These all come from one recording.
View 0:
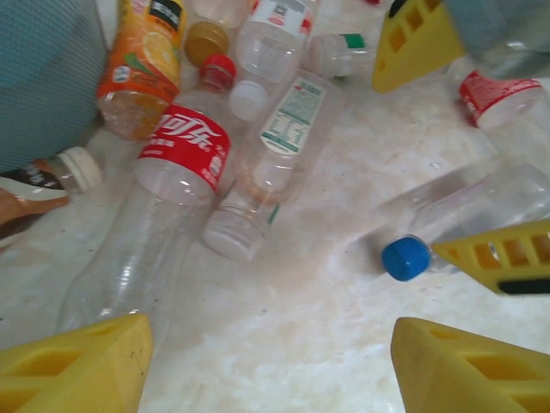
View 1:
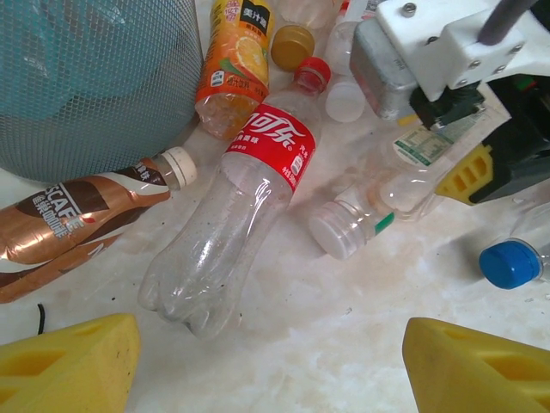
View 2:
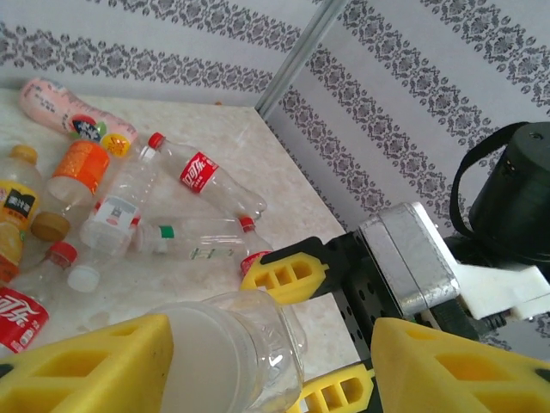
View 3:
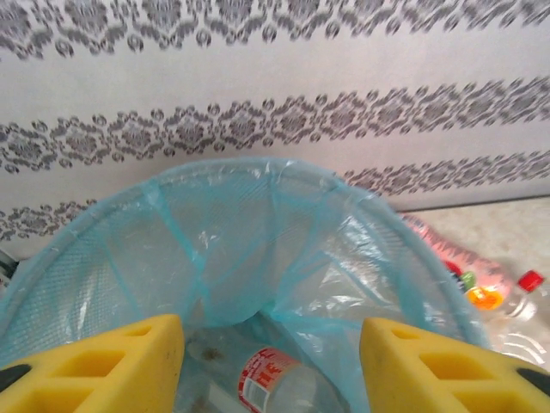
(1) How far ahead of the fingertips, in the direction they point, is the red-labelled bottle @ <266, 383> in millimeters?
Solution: 134 millimetres
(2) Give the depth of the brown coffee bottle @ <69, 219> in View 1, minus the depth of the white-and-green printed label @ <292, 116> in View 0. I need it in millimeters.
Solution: -37 millimetres
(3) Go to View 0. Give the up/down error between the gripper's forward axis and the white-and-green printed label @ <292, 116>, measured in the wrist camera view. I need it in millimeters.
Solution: 22 millimetres up
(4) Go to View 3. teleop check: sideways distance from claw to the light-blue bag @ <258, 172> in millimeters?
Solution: 10 millimetres to the left
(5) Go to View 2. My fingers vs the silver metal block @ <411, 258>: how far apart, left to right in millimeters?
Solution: 54 millimetres to the right
